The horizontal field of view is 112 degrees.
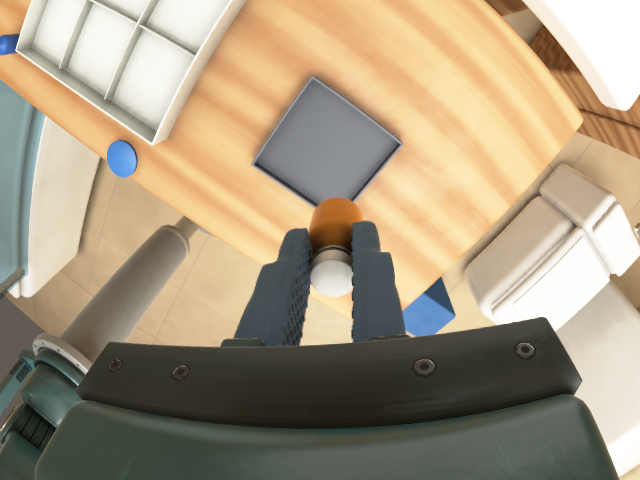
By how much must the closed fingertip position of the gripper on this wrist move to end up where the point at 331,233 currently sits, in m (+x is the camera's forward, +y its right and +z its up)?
(-0.001, -0.001, 0.005)

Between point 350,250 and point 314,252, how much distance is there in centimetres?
1.7

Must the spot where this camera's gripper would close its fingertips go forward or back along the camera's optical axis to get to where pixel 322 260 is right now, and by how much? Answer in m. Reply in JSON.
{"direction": "back", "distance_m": 0.018}

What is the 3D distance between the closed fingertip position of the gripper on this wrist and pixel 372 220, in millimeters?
249

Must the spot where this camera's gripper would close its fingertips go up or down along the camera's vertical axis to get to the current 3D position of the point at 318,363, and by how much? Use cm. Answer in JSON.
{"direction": "down", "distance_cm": 2.3}

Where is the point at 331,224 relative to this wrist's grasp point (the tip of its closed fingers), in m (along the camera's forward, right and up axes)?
(0.001, -0.001, 0.009)

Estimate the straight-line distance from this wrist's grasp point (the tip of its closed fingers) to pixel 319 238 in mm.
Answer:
7

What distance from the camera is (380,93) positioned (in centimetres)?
32.0

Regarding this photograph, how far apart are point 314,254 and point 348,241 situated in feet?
0.06

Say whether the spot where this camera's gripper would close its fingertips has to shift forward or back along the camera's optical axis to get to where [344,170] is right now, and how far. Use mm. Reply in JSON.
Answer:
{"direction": "forward", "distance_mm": 207}

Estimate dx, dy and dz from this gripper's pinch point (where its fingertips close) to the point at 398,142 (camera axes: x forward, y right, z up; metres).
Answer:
(0.175, 0.077, 0.104)

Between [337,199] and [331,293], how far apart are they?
5.9 centimetres

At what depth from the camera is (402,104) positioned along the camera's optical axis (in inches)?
12.75

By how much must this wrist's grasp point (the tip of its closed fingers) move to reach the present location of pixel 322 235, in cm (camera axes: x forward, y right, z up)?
(0.0, -0.5, 0.4)

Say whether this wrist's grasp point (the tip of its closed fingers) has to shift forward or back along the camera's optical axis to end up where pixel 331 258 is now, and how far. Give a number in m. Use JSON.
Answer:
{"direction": "back", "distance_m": 0.018}

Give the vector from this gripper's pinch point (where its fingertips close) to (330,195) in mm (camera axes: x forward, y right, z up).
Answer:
(223, 6, 53)

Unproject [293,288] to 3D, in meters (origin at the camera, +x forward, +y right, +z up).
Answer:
(0.112, -0.009, -0.017)

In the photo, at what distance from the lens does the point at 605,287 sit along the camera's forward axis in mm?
1040

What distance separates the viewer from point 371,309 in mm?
91

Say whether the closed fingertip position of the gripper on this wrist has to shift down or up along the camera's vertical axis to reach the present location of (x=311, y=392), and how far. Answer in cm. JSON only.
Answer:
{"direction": "down", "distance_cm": 2.6}
